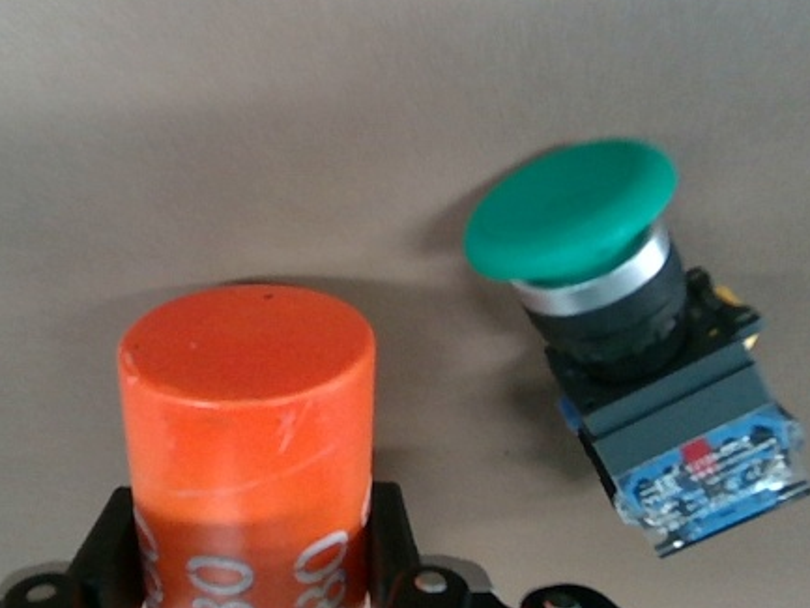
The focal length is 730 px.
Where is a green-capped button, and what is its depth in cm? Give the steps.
Pixel: (569, 214)
Edges: (469, 256), (675, 173)
Span in the image = sqrt((675 - 469)**2 + (256 - 173)**2) = 222 px
Physical span ~ 3.9 cm
Distance from the camera = focal length * physical span / span in the image = 730 * 3.9 / 222 = 12.8 cm
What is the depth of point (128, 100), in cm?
14.4
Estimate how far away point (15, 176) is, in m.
0.150
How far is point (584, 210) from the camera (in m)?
0.128
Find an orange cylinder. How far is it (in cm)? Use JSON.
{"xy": [245, 380], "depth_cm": 12.1}
